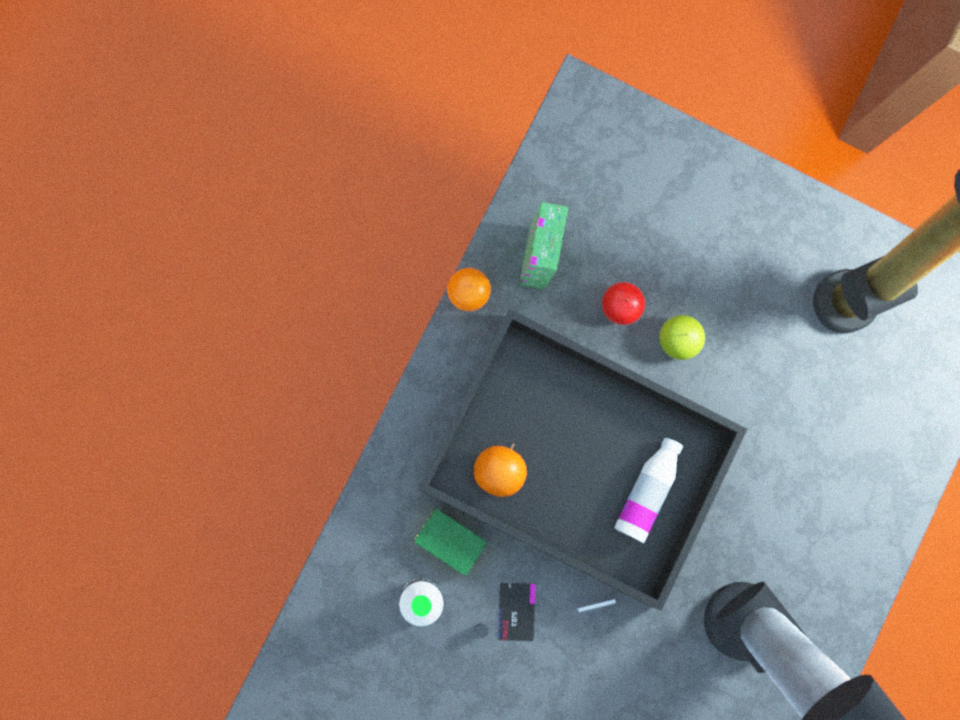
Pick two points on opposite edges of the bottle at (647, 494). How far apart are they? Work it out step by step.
Physical span ≈ 15.8 cm
Endpoints: (628, 535), (674, 441)
Span in pixels = √((674 − 628)² + (535 − 441)²) = 105 px
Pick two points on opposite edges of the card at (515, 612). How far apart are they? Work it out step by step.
Physical span ≈ 8.5 cm
Endpoints: (515, 640), (517, 583)
Span in pixels = √((517 − 515)² + (640 − 583)²) = 57 px
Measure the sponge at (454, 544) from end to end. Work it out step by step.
Physical span ≈ 9.3 cm
Endpoints: (425, 525), (476, 559)
Span in pixels = √((476 − 425)² + (559 − 525)²) = 61 px
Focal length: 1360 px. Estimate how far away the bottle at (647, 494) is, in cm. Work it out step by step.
Distance = focal length × physical span / span in pixels = 1360 × 15.8 / 105 = 204.6 cm
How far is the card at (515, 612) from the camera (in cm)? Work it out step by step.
Distance = focal length × physical span / span in pixels = 1360 × 8.5 / 57 = 202.8 cm
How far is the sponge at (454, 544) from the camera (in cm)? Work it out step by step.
Distance = focal length × physical span / span in pixels = 1360 × 9.3 / 61 = 207.3 cm
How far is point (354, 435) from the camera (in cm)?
275.6
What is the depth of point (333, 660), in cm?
203.9
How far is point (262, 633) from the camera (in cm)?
270.4
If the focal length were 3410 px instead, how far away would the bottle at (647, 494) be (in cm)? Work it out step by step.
Distance = focal length × physical span / span in pixels = 3410 × 15.8 / 105 = 513.1 cm
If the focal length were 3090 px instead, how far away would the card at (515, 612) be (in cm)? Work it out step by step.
Distance = focal length × physical span / span in pixels = 3090 × 8.5 / 57 = 460.8 cm
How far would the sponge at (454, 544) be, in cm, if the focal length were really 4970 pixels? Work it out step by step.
Distance = focal length × physical span / span in pixels = 4970 × 9.3 / 61 = 757.7 cm
